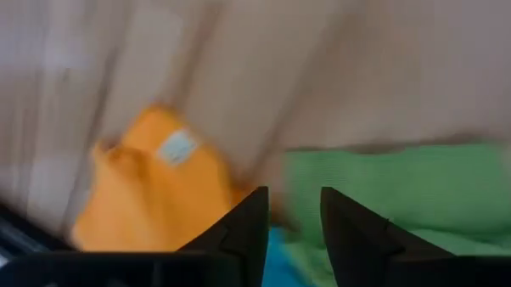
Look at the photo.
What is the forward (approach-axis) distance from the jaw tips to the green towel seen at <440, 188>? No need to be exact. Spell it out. Seven centimetres.
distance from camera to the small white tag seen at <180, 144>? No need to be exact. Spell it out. Twenty-two centimetres.
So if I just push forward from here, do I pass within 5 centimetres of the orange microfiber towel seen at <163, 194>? No.
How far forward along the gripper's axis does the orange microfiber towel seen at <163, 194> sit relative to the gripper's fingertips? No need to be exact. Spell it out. Ten centimetres.
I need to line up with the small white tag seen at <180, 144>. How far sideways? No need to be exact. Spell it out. Nine centimetres to the left.
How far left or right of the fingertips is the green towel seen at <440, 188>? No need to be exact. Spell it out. Ten centimetres to the right.
